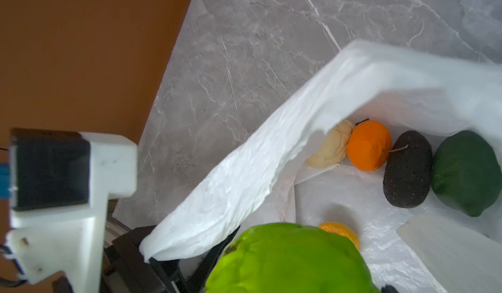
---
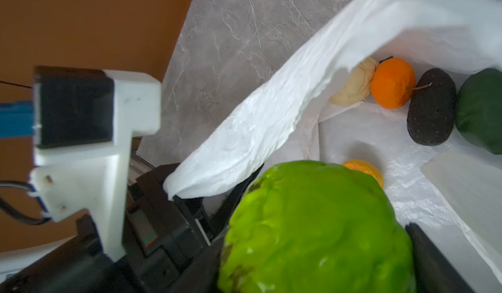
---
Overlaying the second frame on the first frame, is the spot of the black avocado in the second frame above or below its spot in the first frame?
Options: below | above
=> above
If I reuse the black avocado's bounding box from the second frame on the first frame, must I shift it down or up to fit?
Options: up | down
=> down
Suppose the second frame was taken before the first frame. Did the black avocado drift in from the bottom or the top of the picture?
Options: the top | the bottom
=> the top
